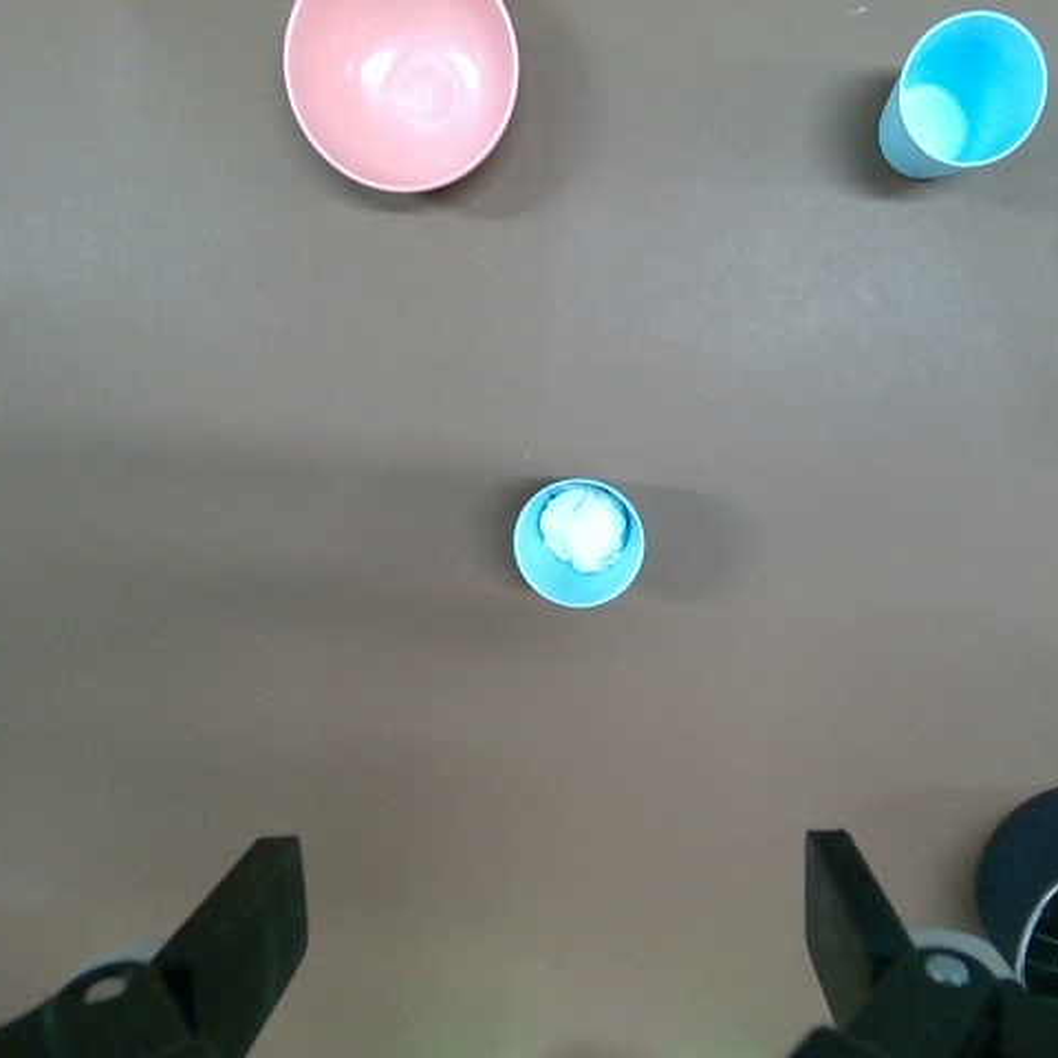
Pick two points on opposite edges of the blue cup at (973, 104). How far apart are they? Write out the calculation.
True span ≈ 8.4 cm
Edges: (902, 68), (1030, 133)
Span in pixels = √((1030 − 902)² + (133 − 68)²) = 144 px
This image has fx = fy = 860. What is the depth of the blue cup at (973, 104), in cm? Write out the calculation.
Distance from the camera = focal length × true span ÷ span in pixels = 860 × 8.4 ÷ 144 = 50.2 cm
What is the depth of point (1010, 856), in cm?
58.4
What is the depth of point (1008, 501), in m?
0.563
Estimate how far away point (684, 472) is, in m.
0.569
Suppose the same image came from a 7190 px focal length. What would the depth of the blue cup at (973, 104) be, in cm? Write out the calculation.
Distance from the camera = focal length × true span ÷ span in pixels = 7190 × 8.4 ÷ 144 = 419.4 cm
